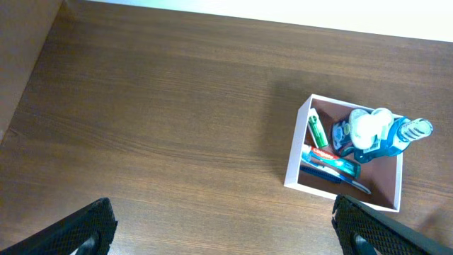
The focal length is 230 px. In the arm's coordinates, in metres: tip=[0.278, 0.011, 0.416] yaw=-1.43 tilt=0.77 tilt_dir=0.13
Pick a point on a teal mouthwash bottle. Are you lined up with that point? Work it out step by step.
Teal mouthwash bottle: at (408, 131)
Spot straight below the gripper: (226, 203)
Offset right in the image: about 0.301 m
Offset up in the image: about 0.116 m
Image right, in the arm's axes = (cos(yaw), sin(yaw)) = (cos(-1.43), sin(-1.43)) = (0.140, -0.990)
Image up, in the arm's axes = (-sin(yaw), cos(yaw)) = (0.990, 0.140)
Move = offset right * image right + offset up * image up = 0.301 * (0.140, -0.990) + 0.116 * (0.990, 0.140) = (0.157, -0.282) m
New position = tip + move = (0.278, 0.011) + (0.157, -0.282) = (0.435, -0.271) m
Length of the move = sqrt(0.157^2 + (-0.282)^2) = 0.323 m
Lined up (within 0.02 m)? 0.323 >= 0.02, so no
